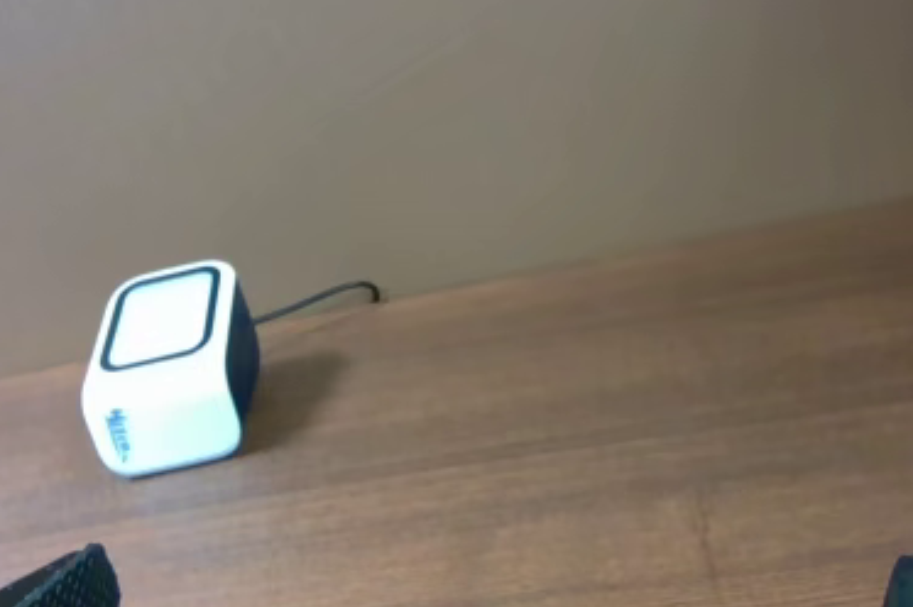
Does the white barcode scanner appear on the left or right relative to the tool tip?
left
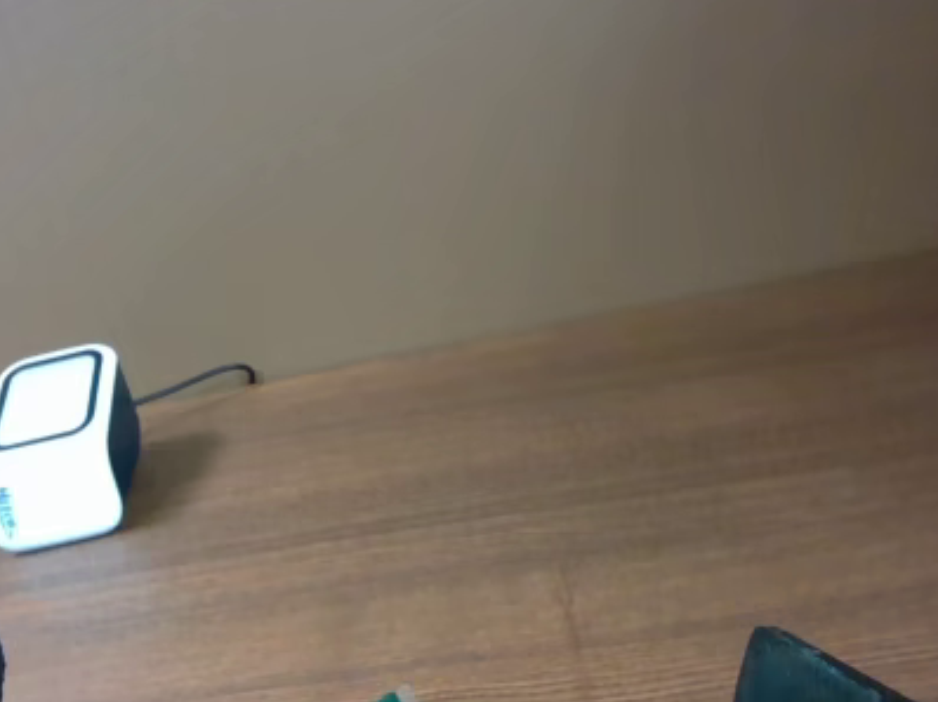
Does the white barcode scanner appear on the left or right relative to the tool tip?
left
